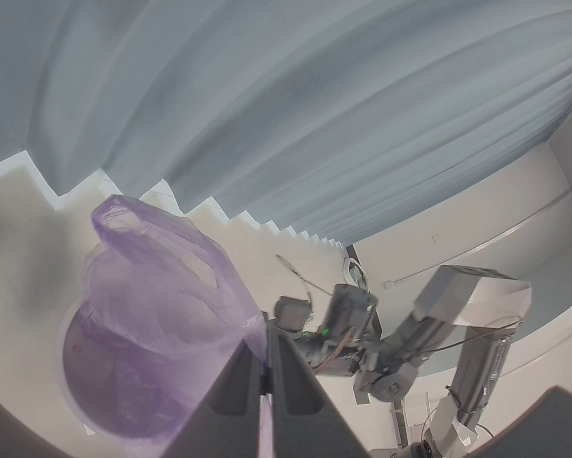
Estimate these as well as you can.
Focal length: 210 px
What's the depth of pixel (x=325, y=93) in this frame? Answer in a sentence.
The distance from the camera to pixel (x=325, y=93) is 0.383 m.
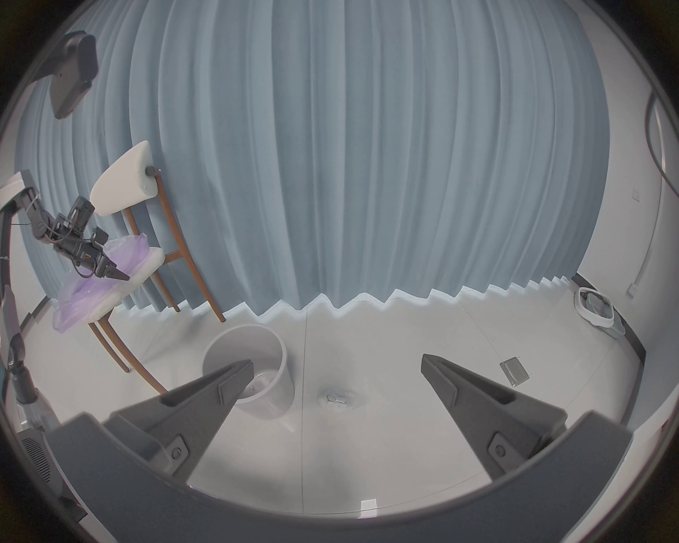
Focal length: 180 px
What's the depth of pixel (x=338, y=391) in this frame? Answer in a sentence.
The distance from the camera to pixel (x=338, y=391) is 0.494 m.
